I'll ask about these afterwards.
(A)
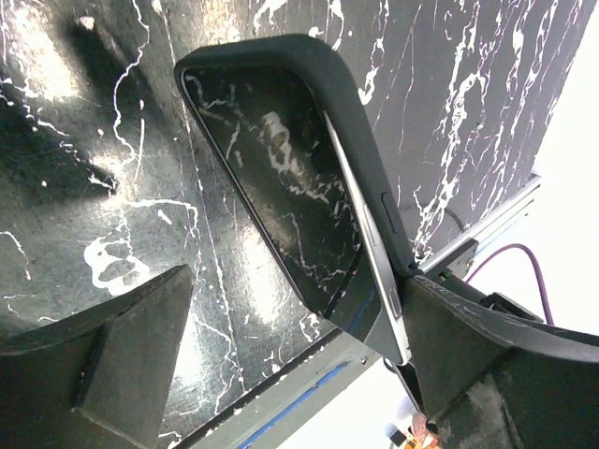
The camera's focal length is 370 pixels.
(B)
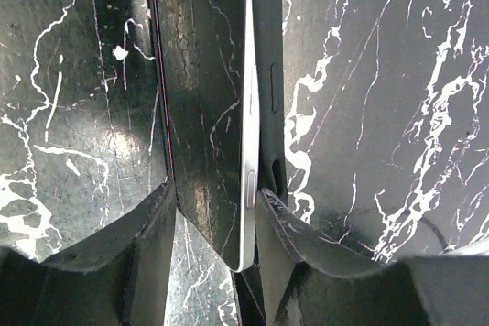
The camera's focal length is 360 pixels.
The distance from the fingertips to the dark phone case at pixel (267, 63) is 5.9 centimetres.
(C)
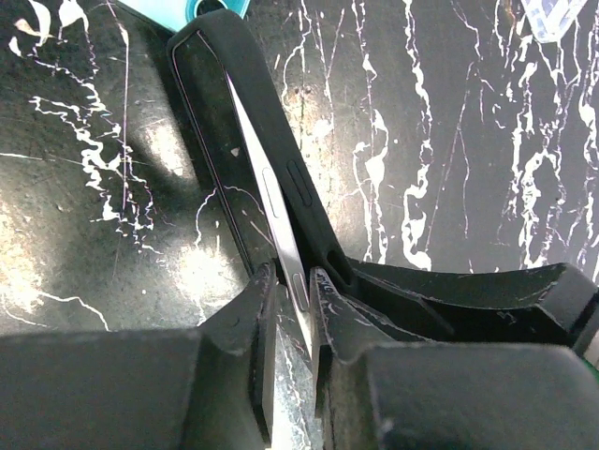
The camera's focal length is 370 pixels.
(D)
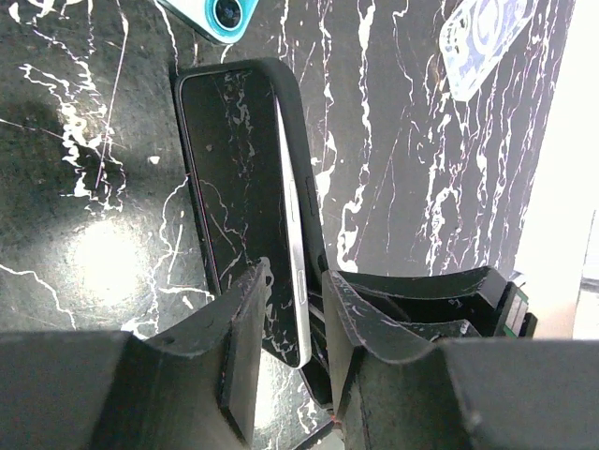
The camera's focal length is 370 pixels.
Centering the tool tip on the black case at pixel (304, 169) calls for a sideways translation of 0.3 centimetres right.
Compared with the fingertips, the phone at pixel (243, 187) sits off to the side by 2.5 centimetres left.
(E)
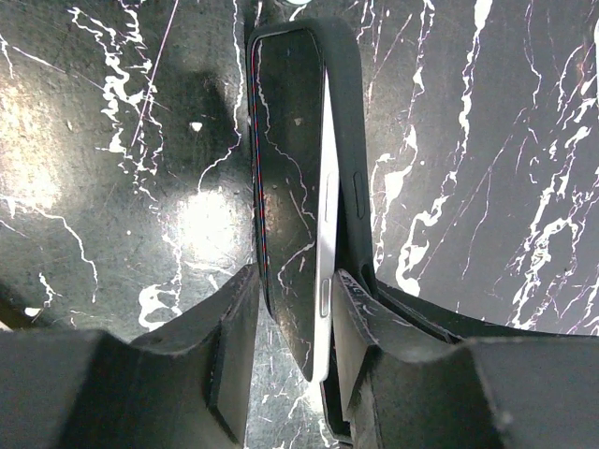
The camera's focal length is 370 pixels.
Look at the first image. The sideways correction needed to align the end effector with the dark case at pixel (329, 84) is 0.8 centimetres right.
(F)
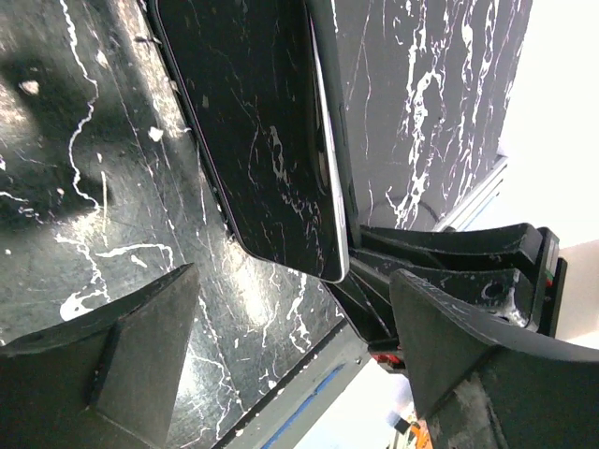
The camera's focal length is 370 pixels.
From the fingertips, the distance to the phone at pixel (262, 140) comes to 5.9 centimetres.
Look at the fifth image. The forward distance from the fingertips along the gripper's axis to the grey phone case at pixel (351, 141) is 2.2 centimetres.
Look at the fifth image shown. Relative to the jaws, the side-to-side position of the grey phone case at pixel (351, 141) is 1.9 centimetres right.
